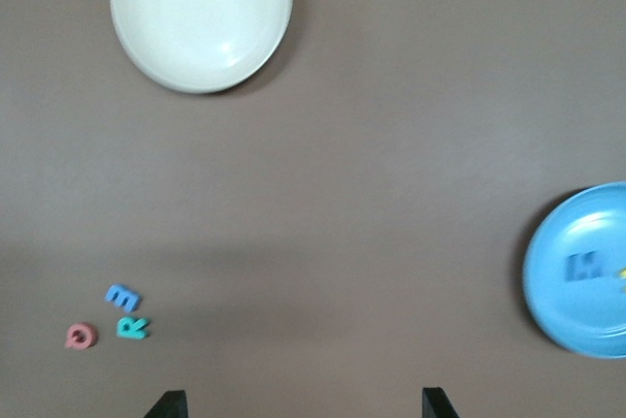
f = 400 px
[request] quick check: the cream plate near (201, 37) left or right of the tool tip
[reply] left
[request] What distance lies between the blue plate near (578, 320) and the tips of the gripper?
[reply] 422 mm
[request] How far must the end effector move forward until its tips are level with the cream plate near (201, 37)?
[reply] 322 mm
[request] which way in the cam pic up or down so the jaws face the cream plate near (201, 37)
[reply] up
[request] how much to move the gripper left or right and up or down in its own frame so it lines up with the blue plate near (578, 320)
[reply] right: 300 mm, down: 57 mm
